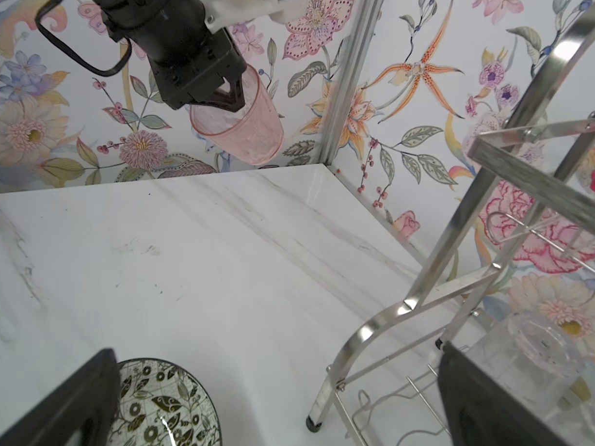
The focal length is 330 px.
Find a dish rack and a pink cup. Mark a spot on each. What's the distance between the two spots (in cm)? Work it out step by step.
Dish rack: at (496, 151), depth ≈ 16.9 cm
Pink cup: at (247, 132), depth ≈ 29.8 cm
Gap in the image plane ≈ 14.3 cm
Depth gap = 29.8 − 16.9 = 12.9 cm
Total distance = √(gap in the image plane² + depth gap²) = √(14.3² + 12.9²) = 19.3 cm
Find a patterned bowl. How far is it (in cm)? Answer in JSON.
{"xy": [163, 441], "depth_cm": 27.2}
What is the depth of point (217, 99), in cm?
28.4
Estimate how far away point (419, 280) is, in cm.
29.1
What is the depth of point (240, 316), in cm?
43.7
